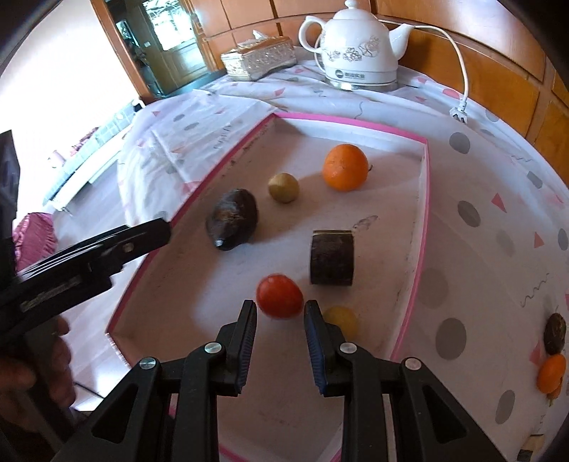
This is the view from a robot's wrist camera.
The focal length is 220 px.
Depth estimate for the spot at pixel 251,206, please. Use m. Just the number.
0.160
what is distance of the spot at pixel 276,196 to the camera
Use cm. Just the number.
18.1
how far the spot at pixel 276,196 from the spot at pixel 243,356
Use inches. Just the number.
5.3
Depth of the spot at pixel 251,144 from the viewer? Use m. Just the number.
0.224
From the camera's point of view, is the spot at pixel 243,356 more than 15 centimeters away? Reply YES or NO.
NO.
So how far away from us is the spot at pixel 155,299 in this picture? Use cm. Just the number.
16.8
